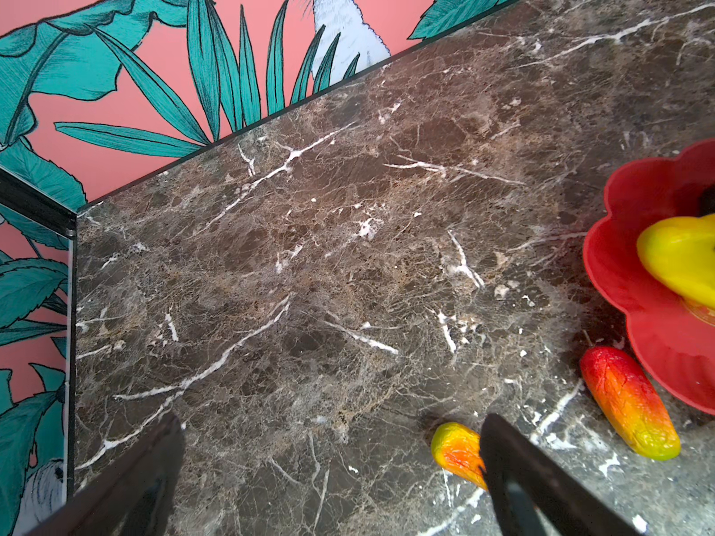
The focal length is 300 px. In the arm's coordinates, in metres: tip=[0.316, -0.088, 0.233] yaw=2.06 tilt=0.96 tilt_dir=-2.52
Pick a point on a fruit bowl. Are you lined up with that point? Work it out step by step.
Fruit bowl: pixel (676, 326)
Going straight down, the gripper lands at: (377, 427)
Gap right in the picture ≈ 0.270 m
Gap up in the picture ≈ 0.074 m
Picture right, in the arm's axes = (cos(yaw), sin(yaw)) = (cos(2.06), sin(2.06)) = (-0.470, 0.883)
Picture up, in the arm's axes = (-sin(yaw), cos(yaw)) = (-0.883, -0.470)
Move = gap right * picture right + gap up * picture up = 0.270 * (-0.470, 0.883) + 0.074 * (-0.883, -0.470) = (-0.192, 0.204) m
Target = tip + move = (0.316, -0.088) + (-0.192, 0.204) = (0.124, 0.116) m
Length of the move = sqrt((-0.192)^2 + 0.204^2) = 0.280 m
Lined up (within 0.02 m)? 0.280 >= 0.02, so no
